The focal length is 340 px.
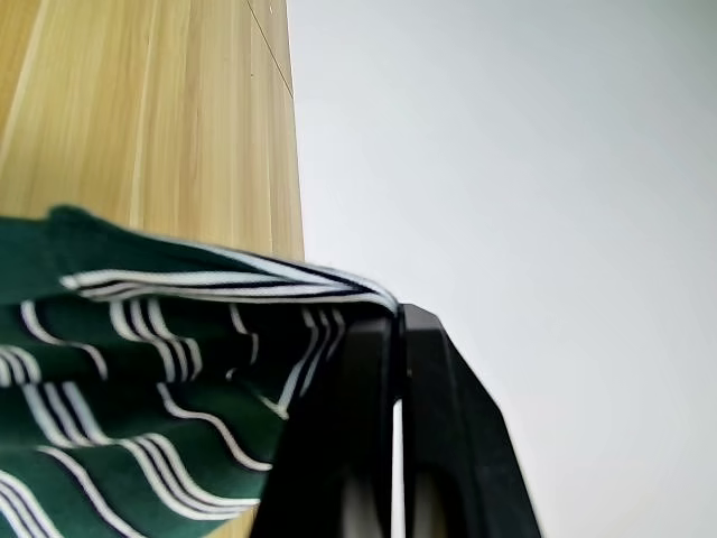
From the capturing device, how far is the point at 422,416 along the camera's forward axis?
5.9cm

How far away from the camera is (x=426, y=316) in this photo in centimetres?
7.7

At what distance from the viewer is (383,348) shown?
0.231 feet

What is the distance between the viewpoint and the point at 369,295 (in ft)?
0.269
